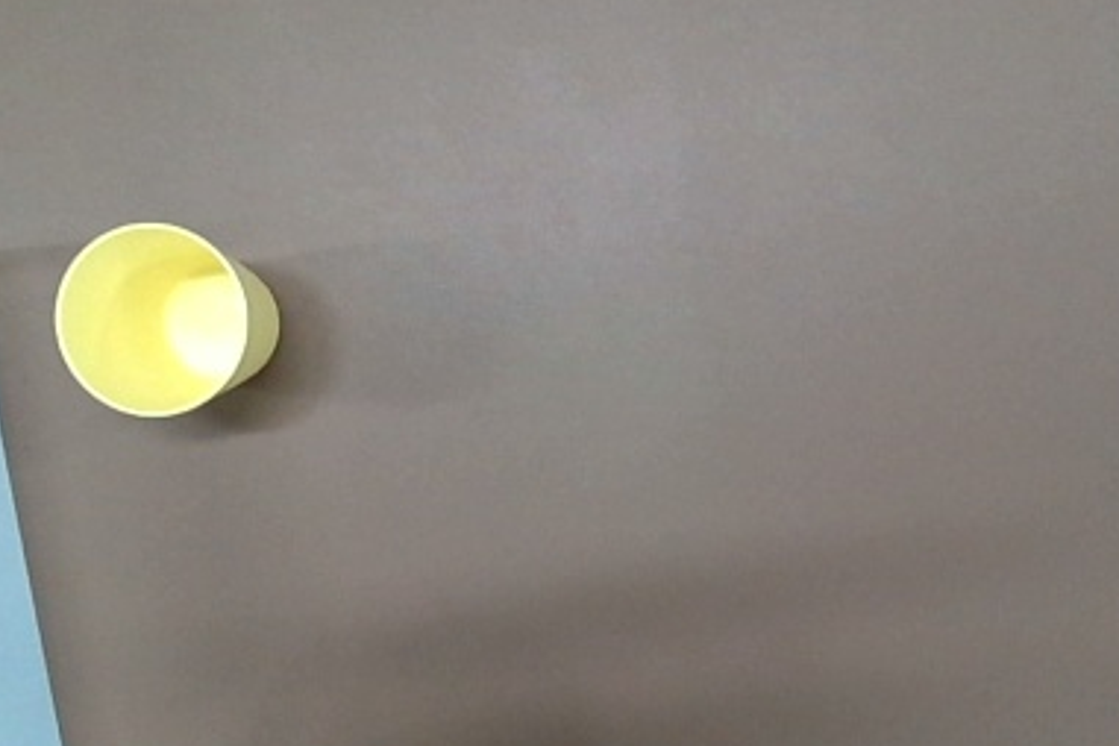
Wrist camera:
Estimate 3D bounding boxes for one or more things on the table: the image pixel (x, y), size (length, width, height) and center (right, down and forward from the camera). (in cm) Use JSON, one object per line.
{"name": "yellow cup", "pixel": [151, 318], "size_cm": [8.1, 7.4, 6.4], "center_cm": [-16.2, -2.5, 49.7]}

